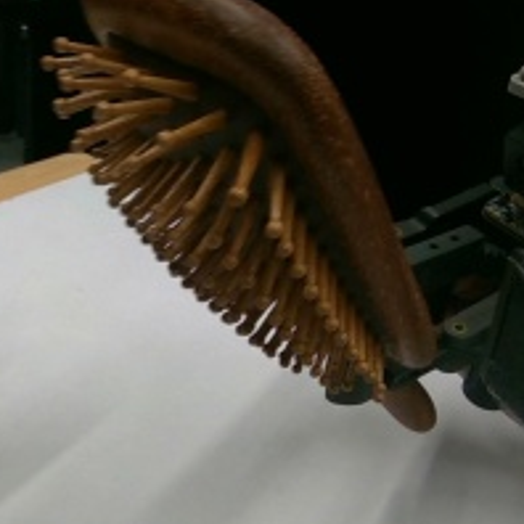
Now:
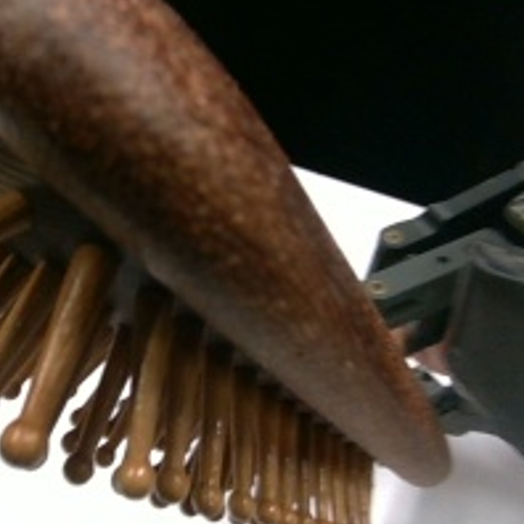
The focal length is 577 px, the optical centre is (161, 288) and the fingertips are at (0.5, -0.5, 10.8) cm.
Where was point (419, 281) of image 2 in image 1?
[417, 261]
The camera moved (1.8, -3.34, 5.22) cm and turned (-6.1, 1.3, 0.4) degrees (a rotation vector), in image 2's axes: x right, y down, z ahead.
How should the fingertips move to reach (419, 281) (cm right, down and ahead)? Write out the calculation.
In image 1: (417, 261)
Lens distortion: small
Corrected for the turn = (417, 261) rotated by (6.1, -1.3, -0.4) degrees = (404, 198)
Shift in y = 198 - 281 = -83 px
Pixels from centre = 198 - 288 = -90 px
Depth = (focal length * move down - pixels from centre * move ahead) / shift = (577 * (-3.34) - (-90) * 5.22) / (-83) = (-1927.18 - (-469.8)) / (-83) = -1457.38 / (-83) = 17.6 cm
Right of the camera = (x - centre x) * depth / focal length = (419 - 161) * 17.6 / 577 = 7.9 cm
Down from the camera = (y - centre y) * depth / focal length = (281 - 288) * 17.6 / 577 = -0.2 cm
From the fingertips = (right, down, depth) - fingertips = (7.9, -0.2, 17.6) - (0.5, -0.5, 10.8) = (7.4, 0.3, 6.8) cm
Between the fingers? no
